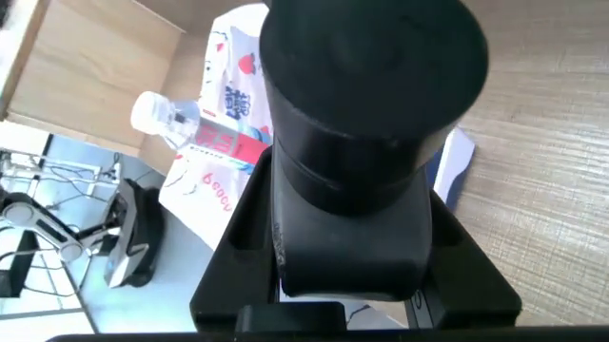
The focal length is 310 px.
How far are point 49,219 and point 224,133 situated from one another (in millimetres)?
1857

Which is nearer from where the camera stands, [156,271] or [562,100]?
[562,100]

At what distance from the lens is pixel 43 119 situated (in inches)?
24.41

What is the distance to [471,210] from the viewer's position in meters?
0.272

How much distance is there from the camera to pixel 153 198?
6.575ft

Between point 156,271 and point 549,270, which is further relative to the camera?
point 156,271

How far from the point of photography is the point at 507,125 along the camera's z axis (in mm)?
273

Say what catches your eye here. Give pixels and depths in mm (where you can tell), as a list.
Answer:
- black container [362,142]
- scanner [460,159]: 268 mm

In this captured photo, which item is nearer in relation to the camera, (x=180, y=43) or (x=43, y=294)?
(x=180, y=43)

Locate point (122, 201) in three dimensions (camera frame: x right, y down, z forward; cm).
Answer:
(-115.2, 20.7, 199.4)

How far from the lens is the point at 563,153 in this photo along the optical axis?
0.243 m

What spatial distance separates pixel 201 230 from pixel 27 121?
0.488 meters

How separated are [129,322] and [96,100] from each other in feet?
6.181

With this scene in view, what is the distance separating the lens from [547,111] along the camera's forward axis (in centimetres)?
25.8

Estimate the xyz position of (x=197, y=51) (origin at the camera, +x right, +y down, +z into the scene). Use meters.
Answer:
(-0.231, -0.262, 0.689)

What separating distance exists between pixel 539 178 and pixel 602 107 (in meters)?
0.068

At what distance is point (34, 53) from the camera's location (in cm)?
58.9

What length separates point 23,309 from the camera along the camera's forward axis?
8.161 ft
